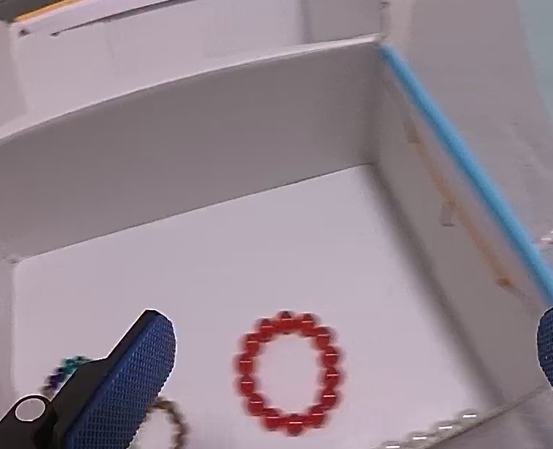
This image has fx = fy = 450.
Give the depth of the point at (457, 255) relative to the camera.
Approximately 252 millimeters
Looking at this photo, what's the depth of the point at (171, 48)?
Approximately 463 millimeters
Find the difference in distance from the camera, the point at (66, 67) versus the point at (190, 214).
Approximately 93 millimeters
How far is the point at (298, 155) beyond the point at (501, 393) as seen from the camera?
Approximately 95 millimeters
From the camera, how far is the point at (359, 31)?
Approximately 316 millimeters
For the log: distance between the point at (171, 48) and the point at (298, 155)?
Approximately 230 millimeters
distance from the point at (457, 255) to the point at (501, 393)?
Approximately 95 millimeters
